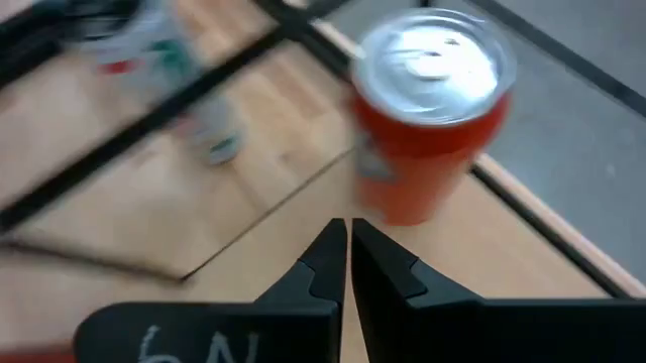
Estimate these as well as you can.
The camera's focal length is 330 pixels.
* **pixel (69, 130) distance to camera:** 0.339 m.
* **estimated depth of pixel (192, 23):** 0.377 m.
* **depth reading for pixel (163, 34):** 0.180 m.
